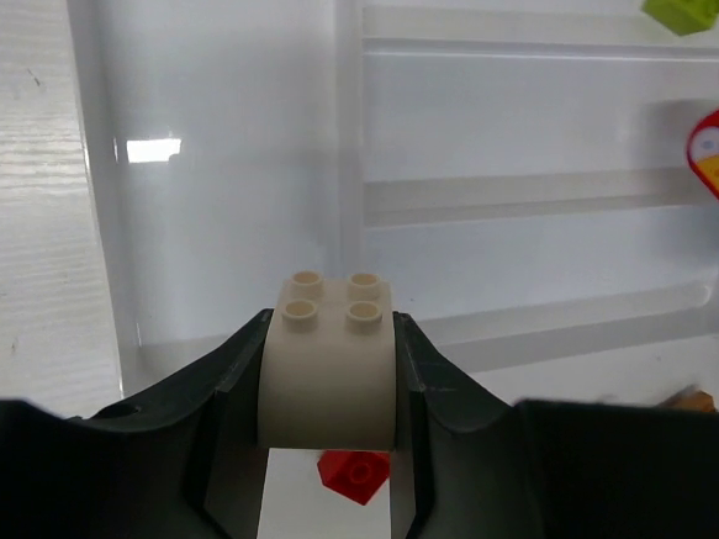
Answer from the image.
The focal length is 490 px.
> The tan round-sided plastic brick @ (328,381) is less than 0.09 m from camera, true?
no
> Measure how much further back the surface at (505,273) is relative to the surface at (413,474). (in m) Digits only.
0.211
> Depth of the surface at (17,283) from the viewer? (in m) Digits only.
0.212
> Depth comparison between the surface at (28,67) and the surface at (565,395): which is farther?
surface at (565,395)
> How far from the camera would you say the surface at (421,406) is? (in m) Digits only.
0.078
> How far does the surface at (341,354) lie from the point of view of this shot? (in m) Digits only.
0.115
